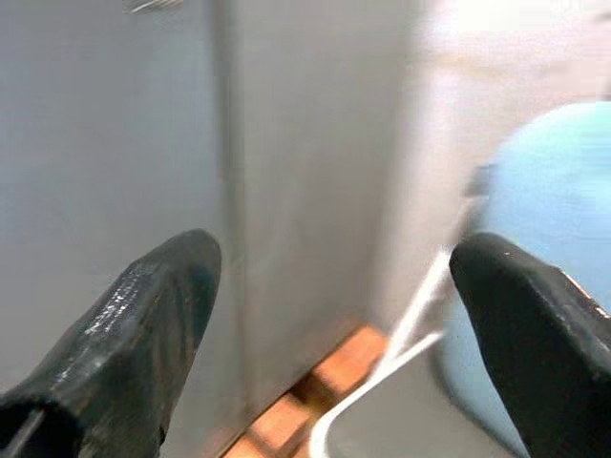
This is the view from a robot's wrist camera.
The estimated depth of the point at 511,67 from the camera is 55.5 cm.
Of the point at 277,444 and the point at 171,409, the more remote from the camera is the point at 277,444.
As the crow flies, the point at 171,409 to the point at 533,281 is 7.1 cm.
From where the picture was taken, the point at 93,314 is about 6.3 cm away.
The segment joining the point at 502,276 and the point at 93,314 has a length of 7.7 cm.
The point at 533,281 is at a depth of 7.1 cm.
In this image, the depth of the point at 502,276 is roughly 8.0 cm.
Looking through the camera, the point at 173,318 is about 7.2 cm away.
